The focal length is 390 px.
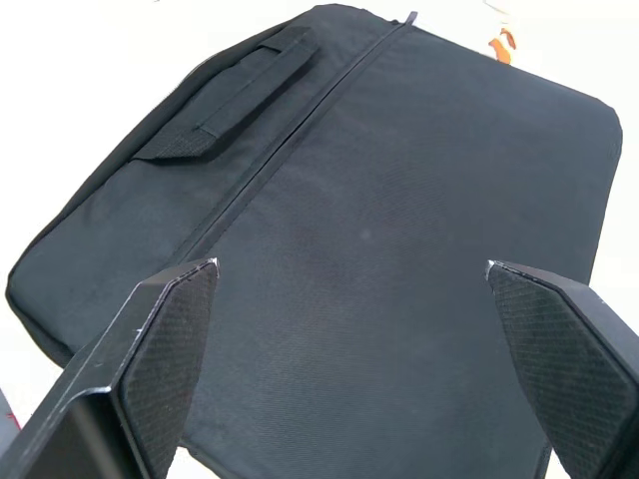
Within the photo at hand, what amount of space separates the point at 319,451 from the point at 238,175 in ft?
0.529

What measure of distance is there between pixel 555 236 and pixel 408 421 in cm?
15.8

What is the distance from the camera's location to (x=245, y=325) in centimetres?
20.5

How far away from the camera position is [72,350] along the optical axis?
0.193 m

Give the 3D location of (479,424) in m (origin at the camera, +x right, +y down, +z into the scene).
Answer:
(0.074, 0.087, 0.181)

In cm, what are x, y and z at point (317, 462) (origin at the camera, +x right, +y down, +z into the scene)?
(-0.1, 9.8, 17.0)

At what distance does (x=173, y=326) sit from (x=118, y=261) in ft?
0.545

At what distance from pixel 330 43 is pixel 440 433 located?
30.8 centimetres

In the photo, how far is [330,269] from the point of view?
228 mm

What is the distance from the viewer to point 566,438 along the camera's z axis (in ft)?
0.239

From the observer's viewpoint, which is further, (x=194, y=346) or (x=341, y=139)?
(x=341, y=139)

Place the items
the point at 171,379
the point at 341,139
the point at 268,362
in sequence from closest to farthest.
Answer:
the point at 171,379, the point at 268,362, the point at 341,139

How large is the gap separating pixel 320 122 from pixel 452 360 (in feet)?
0.594

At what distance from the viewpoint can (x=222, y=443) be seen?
172 mm

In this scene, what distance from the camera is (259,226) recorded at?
0.234m

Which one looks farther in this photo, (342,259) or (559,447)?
(342,259)

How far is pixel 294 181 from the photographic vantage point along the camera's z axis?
25.2cm

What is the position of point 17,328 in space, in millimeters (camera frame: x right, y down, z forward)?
(-155, 47, 199)

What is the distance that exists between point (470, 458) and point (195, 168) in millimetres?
217

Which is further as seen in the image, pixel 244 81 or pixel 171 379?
pixel 244 81

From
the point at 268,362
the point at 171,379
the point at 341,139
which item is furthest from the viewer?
the point at 341,139

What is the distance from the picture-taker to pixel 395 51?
345 millimetres

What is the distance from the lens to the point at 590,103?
1.084 ft
